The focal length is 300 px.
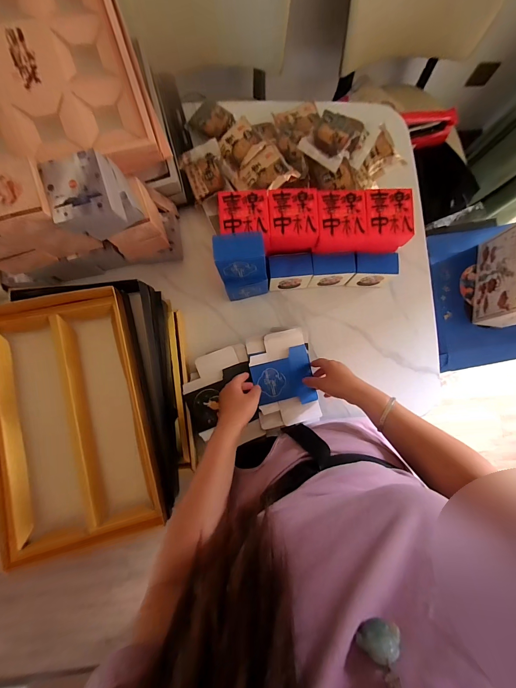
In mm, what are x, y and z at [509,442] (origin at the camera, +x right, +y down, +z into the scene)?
(1168, 460, 1311)

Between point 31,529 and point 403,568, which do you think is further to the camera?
point 31,529

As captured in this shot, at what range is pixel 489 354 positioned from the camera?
90.4cm

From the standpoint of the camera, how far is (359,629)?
182 millimetres

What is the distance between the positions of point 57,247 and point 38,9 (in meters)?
0.37

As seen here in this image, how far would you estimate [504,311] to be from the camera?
79.0cm

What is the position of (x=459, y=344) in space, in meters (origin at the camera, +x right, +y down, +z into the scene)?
(0.637, 0.005, 0.919)

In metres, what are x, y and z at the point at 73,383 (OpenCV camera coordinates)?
(-0.297, 0.066, 0.509)

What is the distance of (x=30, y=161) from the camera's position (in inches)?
17.97

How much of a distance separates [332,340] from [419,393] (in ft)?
0.74

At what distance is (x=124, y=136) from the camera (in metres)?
0.57

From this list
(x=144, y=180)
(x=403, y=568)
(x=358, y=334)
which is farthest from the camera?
(x=358, y=334)

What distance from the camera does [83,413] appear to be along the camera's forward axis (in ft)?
1.69

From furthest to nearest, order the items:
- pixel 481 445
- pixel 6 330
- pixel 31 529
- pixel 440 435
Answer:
pixel 481 445 → pixel 6 330 → pixel 31 529 → pixel 440 435

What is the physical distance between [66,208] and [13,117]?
0.24 m

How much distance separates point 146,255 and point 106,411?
31.1 centimetres

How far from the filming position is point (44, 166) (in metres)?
0.46

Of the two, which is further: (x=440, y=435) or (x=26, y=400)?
(x=26, y=400)

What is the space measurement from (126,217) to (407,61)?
119.0 cm

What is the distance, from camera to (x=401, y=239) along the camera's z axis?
1.785 feet

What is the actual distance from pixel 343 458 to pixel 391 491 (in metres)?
0.14

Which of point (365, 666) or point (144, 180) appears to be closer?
point (365, 666)

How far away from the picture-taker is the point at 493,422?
1350 mm
